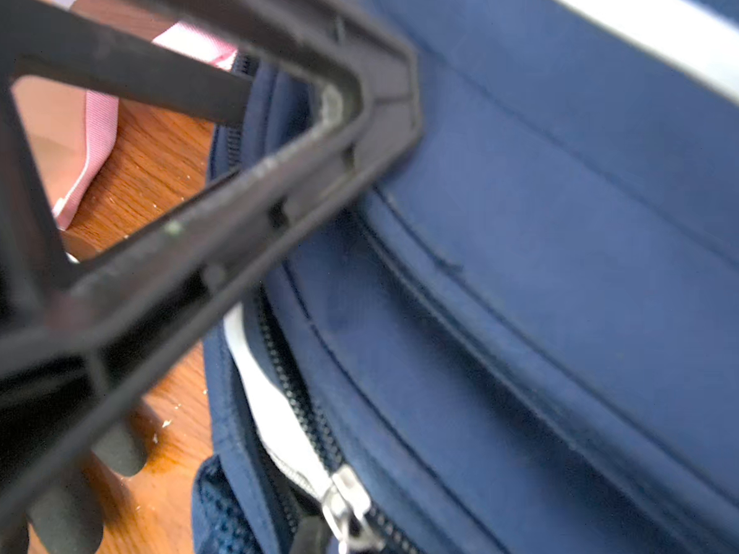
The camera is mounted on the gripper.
**How far into the scene is the surface at (166,513), counting from the camera? Round it. Use a full sentence.**
The range from the camera to the surface at (166,513) is 20 cm.

**Compute the depth of the backpack at (615,255) in camera coordinates. Round it. Use a full sentence.**
The distance from the camera to the backpack at (615,255) is 8 cm.

**In this picture, how far from the camera is the surface at (644,418)? Round it. Use a full sentence.**
The distance from the camera to the surface at (644,418) is 7 cm.

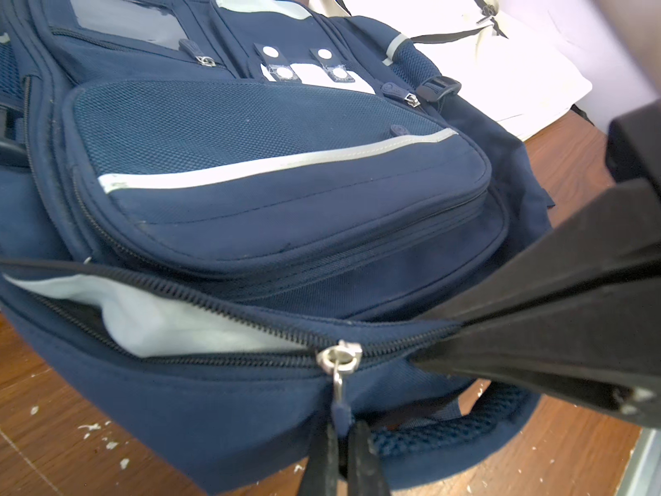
**How far into the scene is the silver slider at (338,356), counting from the camera? Round it. Use a full sentence.**
The range from the camera to the silver slider at (338,356) is 8 cm.

**Compute the depth of the surface at (278,210) in camera coordinates. Round it. Use a full sentence.**
The distance from the camera to the surface at (278,210) is 13 cm.

**In this picture, how far from the camera is the surface at (299,425)? Round it. Use a full sentence.**
The distance from the camera to the surface at (299,425) is 9 cm.

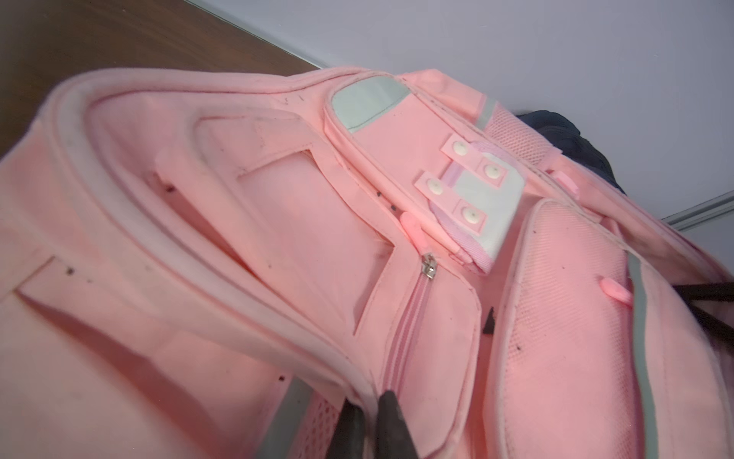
**How far into the scene is the small side zipper slider at (427,271), counting from the camera? Round it. Use a full sentence.**
The range from the camera to the small side zipper slider at (427,271) is 17 cm.

**Compute the depth of the surface at (544,42) in camera coordinates. Round it. Use a full sentence.**
The distance from the camera to the surface at (544,42) is 35 cm.

**In this picture, how far from the camera is the surface at (518,18)? Round it. Use a full sentence.**
The distance from the camera to the surface at (518,18) is 33 cm.

